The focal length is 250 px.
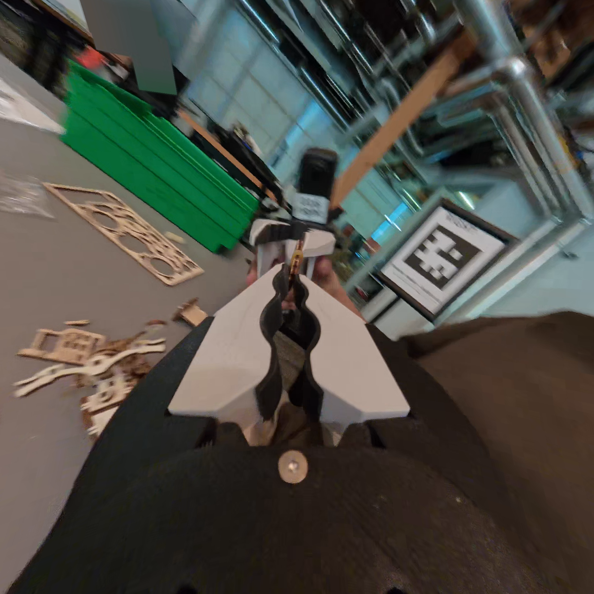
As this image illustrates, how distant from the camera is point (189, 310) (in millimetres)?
267

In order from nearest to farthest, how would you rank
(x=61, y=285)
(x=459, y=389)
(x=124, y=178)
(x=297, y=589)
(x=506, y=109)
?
(x=297, y=589), (x=61, y=285), (x=459, y=389), (x=124, y=178), (x=506, y=109)

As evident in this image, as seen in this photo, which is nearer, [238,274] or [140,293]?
[140,293]

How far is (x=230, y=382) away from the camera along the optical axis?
72mm

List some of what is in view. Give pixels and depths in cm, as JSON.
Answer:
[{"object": "cut-out wooden sheet", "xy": [128, 231], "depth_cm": 31.5}, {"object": "grey tabletop", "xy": [48, 305], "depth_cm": 18.1}]

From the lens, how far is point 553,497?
17.7cm

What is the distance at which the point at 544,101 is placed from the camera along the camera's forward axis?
71.00 inches

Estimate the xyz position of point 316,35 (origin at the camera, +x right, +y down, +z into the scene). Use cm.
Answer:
(31.2, -421.1, 401.7)

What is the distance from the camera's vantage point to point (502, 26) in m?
1.836

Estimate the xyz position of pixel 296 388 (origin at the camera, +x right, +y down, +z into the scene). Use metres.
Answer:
(-0.001, 0.127, 0.347)

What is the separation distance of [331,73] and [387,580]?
580.7cm

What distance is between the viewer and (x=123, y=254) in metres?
0.280

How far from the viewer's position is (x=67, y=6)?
11.742 feet

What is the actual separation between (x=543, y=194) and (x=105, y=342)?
3.452 meters

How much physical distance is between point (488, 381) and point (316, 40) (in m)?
5.689

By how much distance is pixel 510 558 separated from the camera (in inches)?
1.56

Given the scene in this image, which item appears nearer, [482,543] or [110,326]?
[482,543]

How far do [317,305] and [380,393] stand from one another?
4.5 centimetres
